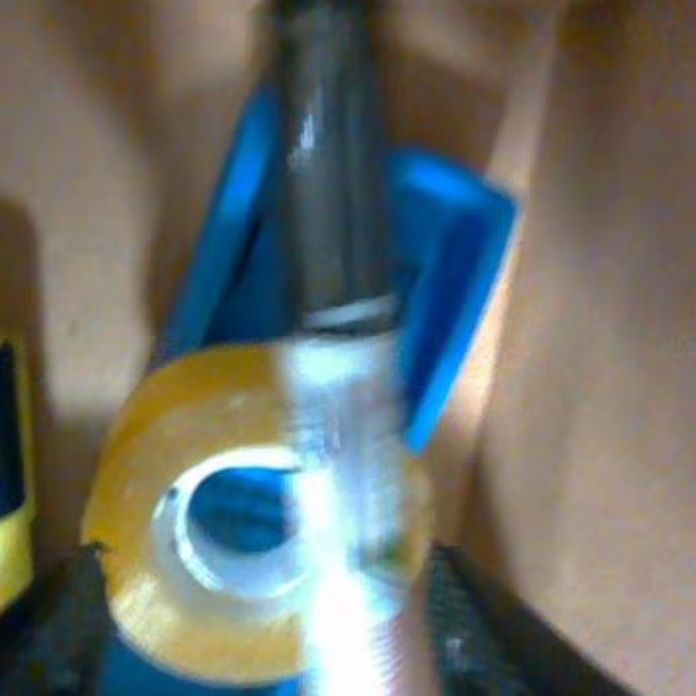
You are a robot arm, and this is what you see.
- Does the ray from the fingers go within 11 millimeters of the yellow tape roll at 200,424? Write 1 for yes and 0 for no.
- 0
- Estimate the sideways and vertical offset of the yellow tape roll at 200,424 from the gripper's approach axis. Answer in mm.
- Go 10 millimeters left and 21 millimeters up.
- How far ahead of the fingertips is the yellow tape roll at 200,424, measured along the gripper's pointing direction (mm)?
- About 9 millimeters along the axis.
